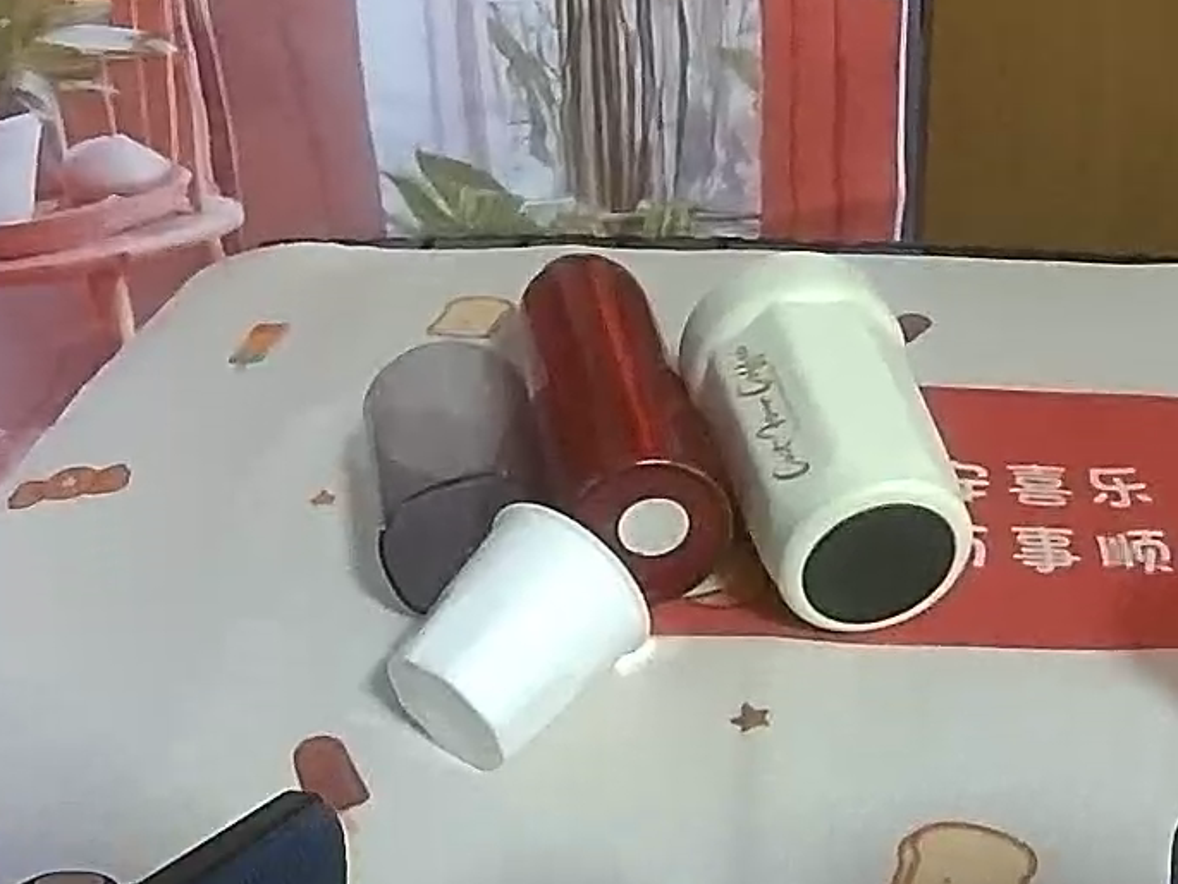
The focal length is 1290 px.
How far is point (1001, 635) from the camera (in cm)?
45.3
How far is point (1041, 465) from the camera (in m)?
0.543
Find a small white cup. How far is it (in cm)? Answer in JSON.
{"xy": [540, 611], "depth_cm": 39.3}
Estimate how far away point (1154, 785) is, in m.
0.395
